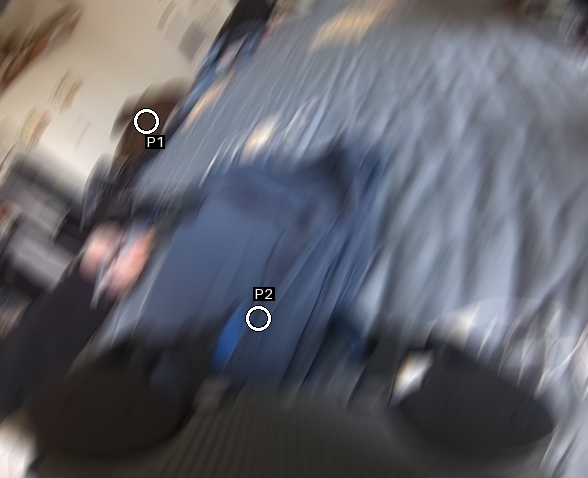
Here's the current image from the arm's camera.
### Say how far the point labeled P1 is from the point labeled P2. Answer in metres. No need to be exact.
1.31

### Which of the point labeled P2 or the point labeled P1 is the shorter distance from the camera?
point labeled P2

